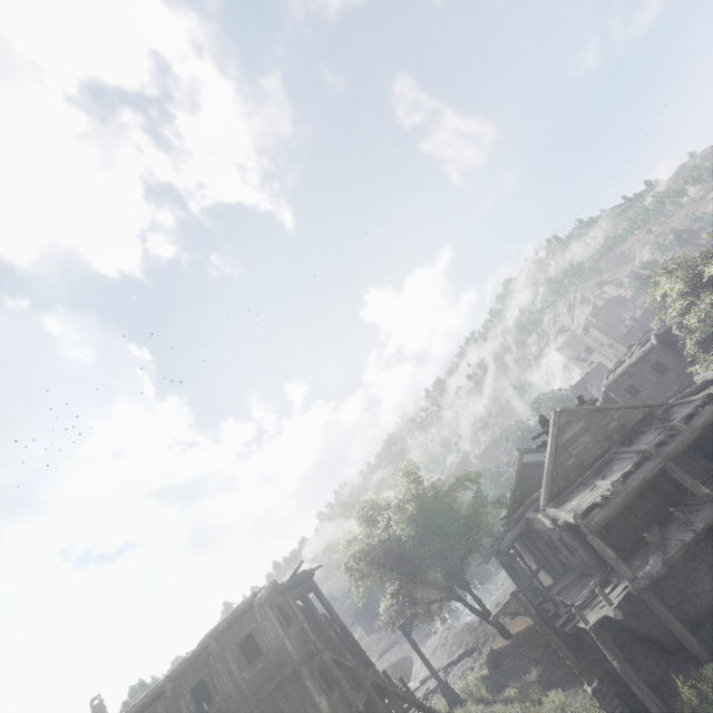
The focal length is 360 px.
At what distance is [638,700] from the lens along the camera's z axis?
1276 centimetres

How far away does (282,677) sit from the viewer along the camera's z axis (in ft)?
44.4

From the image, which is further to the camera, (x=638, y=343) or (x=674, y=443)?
(x=638, y=343)

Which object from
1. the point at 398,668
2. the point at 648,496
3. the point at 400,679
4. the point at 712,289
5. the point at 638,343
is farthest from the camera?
the point at 398,668

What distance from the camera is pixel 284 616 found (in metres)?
15.8

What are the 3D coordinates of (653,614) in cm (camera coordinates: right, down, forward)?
(1178, 1024, 1415)

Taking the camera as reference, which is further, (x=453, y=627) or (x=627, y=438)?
(x=453, y=627)

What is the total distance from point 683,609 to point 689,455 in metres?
6.63

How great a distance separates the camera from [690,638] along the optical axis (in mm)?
12148

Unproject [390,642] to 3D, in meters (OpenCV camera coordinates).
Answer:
(5.05, 42.46, 52.97)

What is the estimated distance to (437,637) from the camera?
33.1 meters

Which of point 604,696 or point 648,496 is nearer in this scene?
point 604,696

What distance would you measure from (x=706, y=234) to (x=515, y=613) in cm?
2808

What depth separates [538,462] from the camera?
30.7 meters

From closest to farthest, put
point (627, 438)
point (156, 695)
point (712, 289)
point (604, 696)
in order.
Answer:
point (604, 696) → point (156, 695) → point (627, 438) → point (712, 289)

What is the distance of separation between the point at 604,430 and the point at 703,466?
403 cm

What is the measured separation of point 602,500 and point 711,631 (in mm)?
5328

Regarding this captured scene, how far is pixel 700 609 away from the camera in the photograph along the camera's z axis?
46.2 ft

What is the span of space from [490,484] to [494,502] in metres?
45.5

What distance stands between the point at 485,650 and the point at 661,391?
22.7m

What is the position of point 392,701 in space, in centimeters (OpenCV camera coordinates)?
(183, 1739, 1798)

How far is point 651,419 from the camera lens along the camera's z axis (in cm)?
1798

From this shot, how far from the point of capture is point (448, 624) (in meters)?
47.0
